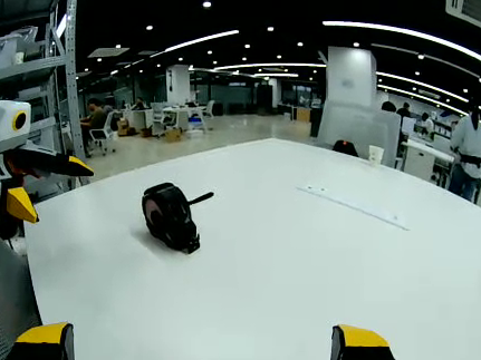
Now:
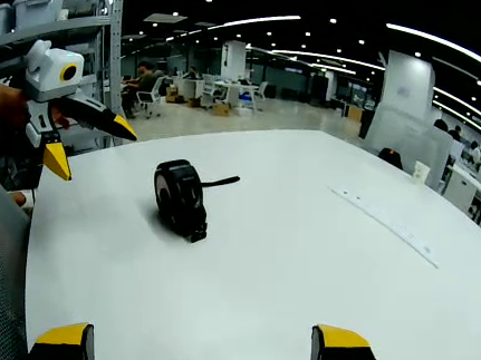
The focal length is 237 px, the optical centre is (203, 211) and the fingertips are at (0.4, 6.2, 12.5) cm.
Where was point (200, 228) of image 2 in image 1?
[194, 240]
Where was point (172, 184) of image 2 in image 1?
[163, 205]
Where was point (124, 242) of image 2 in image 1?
[127, 264]
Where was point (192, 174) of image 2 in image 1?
[179, 193]
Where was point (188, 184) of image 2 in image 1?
[177, 203]
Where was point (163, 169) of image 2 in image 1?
[151, 194]
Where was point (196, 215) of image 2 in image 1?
[188, 229]
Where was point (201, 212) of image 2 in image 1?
[191, 226]
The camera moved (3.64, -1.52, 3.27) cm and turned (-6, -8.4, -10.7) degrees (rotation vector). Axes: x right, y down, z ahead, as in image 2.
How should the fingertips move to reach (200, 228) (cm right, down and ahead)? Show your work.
Same point in image 1: (194, 240)
Lens distortion: small
Corrected for the turn = (194, 240) rotated by (6, 8.4, 10.7) degrees = (226, 216)
Disparity in x = 226 − 200 = 26 px
Pixels from centre = 226 − 203 = 23 px
Depth = (focal length × move right − pixels from centre × move ahead) ÷ disparity = (237 × 3.64 − 23 × 3.27) ÷ 26 = (862.68 − 75.21) ÷ 26 = 787.47 ÷ 26 = 30.3 cm
Right of the camera = (x − centre x) × depth ÷ focal length = (200 − 203) × 30.3 ÷ 237 = -0.4 cm
Down from the camera = (y − centre y) × depth ÷ focal length = (228 − 211) × 30.3 ÷ 237 = 2.2 cm
Offset = (right, down, depth) − fingertips = (-0.4, 2.2, 30.3) − (0.4, 6.2, 12.5) = (-0.8, -4.0, 17.8) cm
Between the fingers? no
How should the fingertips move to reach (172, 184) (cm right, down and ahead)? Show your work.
Same point in image 1: (163, 205)
Lens distortion: small
Corrected for the turn = (163, 205) rotated by (6, 8.4, 10.7) degrees = (202, 176)
Disparity in x = 202 − 172 = 30 px
Pixels from centre = 202 − 203 = -1 px
Depth = (focal length × move right − pixels from centre × move ahead) ÷ disparity = (237 × 3.64 − (-1) × 3.27) ÷ 30 = (862.68 − (-3.27)) ÷ 30 = 865.95 ÷ 30 = 28.9 cm
Right of the camera = (x − centre x) × depth ÷ focal length = (172 − 203) × 28.9 ÷ 237 = -3.8 cm
Down from the camera = (y − centre y) × depth ÷ focal length = (184 − 211) × 28.9 ÷ 237 = -3.3 cm
Offset = (right, down, depth) − fingertips = (-3.8, -3.3, 28.9) − (0.4, 6.2, 12.5) = (-4.2, -9.5, 16.4) cm
Between the fingers? no
